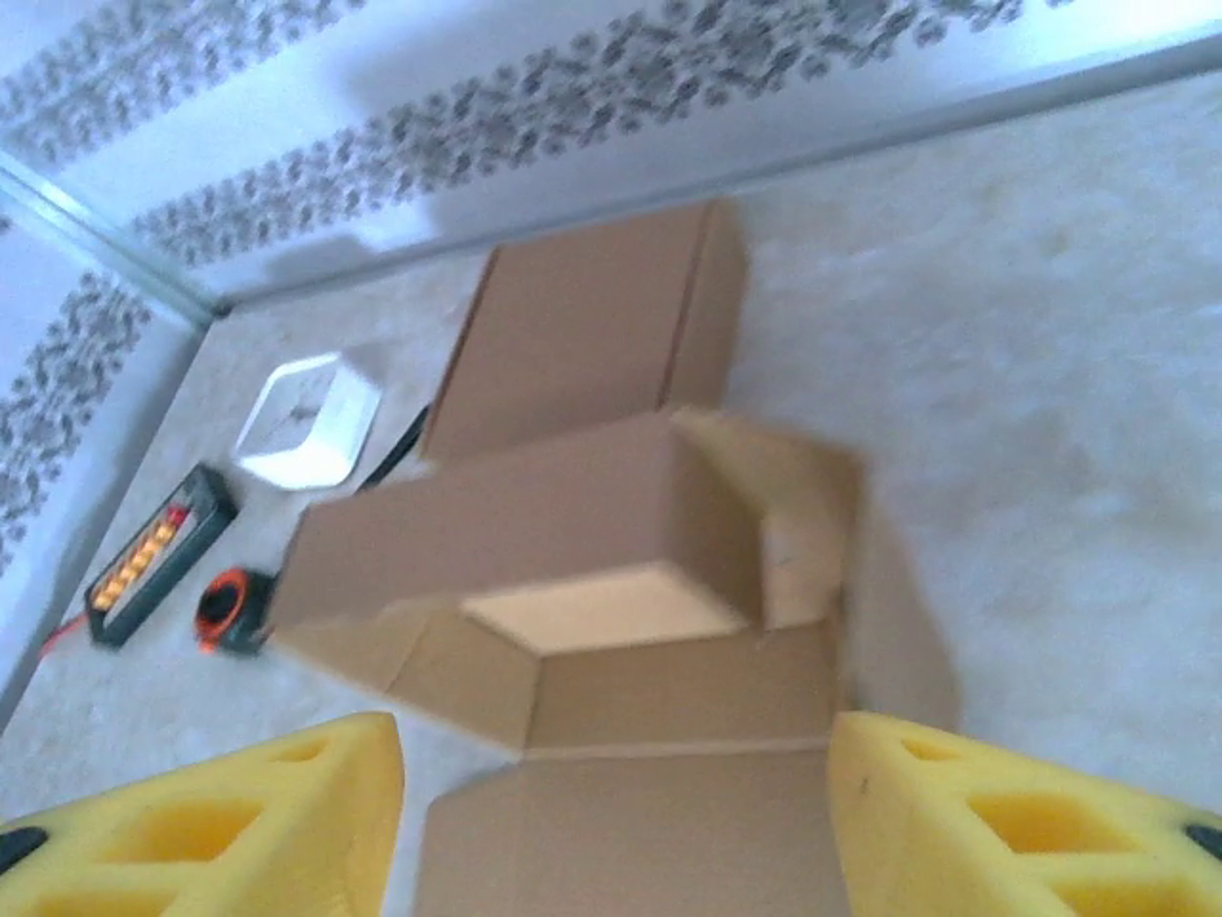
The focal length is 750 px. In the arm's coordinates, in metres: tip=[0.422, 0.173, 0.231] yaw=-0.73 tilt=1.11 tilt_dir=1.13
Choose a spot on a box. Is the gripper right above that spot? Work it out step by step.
Box: pixel (596, 323)
Spot straight below the gripper: (936, 876)
Offset right in the image ≈ -0.099 m
Offset up in the image ≈ 0.253 m
Image right, in the arm's axes = (cos(yaw), sin(yaw)) = (cos(-0.73), sin(-0.73)) = (0.745, -0.667)
Image up, in the arm's axes = (-sin(yaw), cos(yaw)) = (0.667, 0.745)
Move = offset right × image right + offset up × image up = -0.099 × (0.745, -0.667) + 0.253 × (0.667, 0.745) = (0.095, 0.255) m
Goal = tip + move = (0.422, 0.173) + (0.095, 0.255) = (0.517, 0.428) m
Length of the move = √(0.095² + 0.255²) = 0.272 m
Lined up (within 0.02 m)? 0.272 ≥ 0.02, so no
